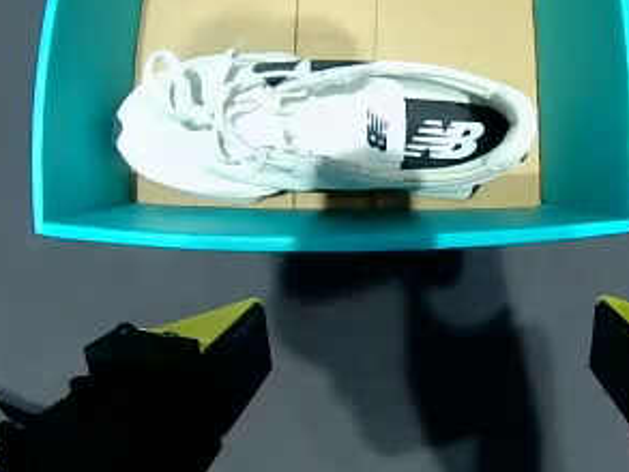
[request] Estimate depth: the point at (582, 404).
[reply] 394mm
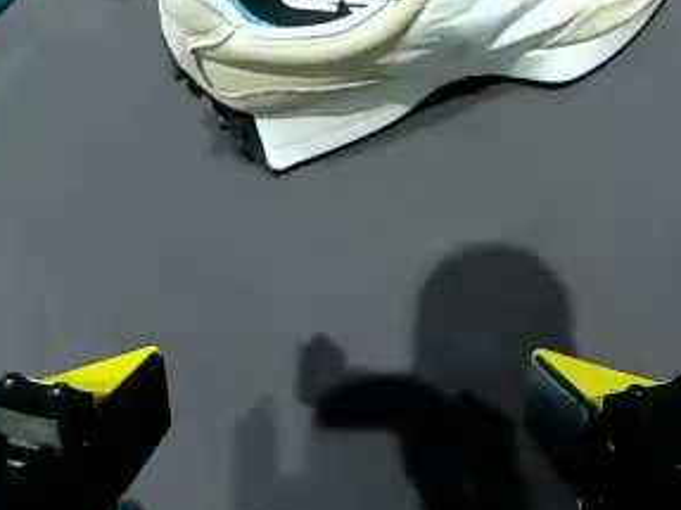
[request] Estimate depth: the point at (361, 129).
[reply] 238mm
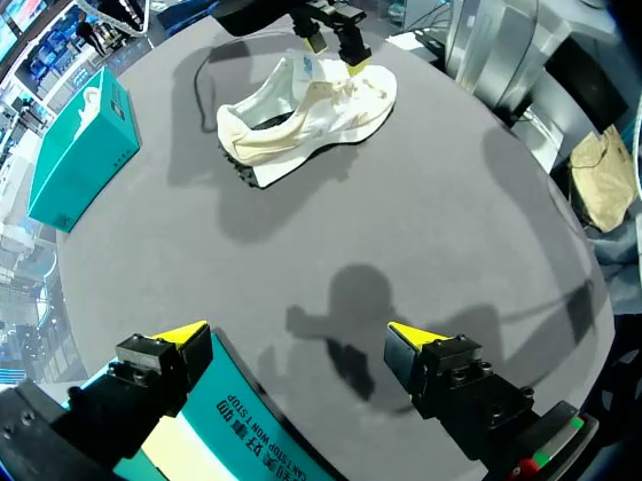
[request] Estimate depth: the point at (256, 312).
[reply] 283mm
